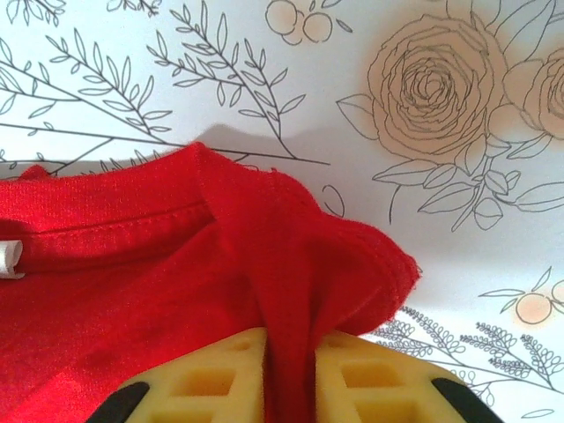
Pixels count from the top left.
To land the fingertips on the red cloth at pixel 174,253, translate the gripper 0.03 metres to the left, 0.02 metres up and 0.01 metres forward.
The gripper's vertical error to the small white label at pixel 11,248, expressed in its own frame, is 0.02 metres up.
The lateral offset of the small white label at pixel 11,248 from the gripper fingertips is 0.08 metres to the left.
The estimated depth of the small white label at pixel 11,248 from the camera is 0.09 metres.
